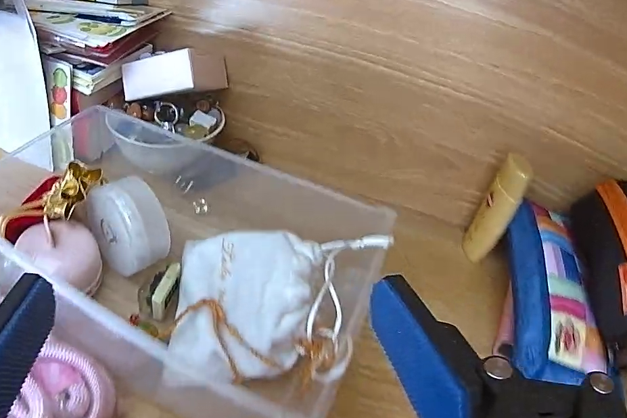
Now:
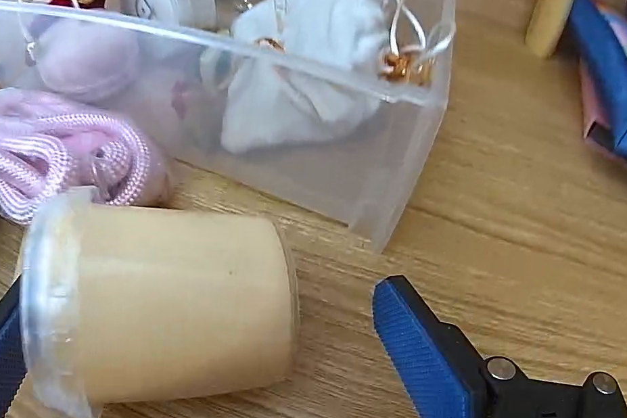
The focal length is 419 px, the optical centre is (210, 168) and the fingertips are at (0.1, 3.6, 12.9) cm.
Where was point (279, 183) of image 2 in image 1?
[202, 416]
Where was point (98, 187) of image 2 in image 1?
out of view
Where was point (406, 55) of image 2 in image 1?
[319, 339]
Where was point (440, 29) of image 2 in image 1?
[355, 311]
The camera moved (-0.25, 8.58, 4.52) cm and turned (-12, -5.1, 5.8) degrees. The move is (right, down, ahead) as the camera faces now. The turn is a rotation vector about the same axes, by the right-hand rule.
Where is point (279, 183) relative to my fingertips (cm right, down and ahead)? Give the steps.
Same point in image 1: (202, 416)
Lens distortion: too large to triangulate
Estimated depth ~ 17.6 cm
Right of the camera = (x - centre x) * depth / focal length = (279 - 210) * 17.6 / 419 = 2.9 cm
Down from the camera = (y - centre y) * depth / focal length = (183 - 168) * 17.6 / 419 = 0.6 cm
Offset = (right, down, depth) - fingertips = (2.9, 0.6, 17.6) - (0.1, 3.6, 12.9) = (2.8, -3.0, 4.7) cm
Would closing now pinch that exact spot? no
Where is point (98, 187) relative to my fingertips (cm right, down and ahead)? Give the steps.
Same point in image 1: out of view, so can't triangulate
Estimated depth ~ 15.2 cm
Right of the camera = (x - centre x) * depth / focal length = (98 - 210) * 15.2 / 419 = -4.1 cm
Down from the camera = (y - centre y) * depth / focal length = (187 - 168) * 15.2 / 419 = 0.7 cm
Offset = (right, down, depth) - fingertips = (-4.1, 0.7, 15.2) - (0.1, 3.6, 12.9) = (-4.2, -2.9, 2.3) cm
Would closing now pinch that exact spot? no
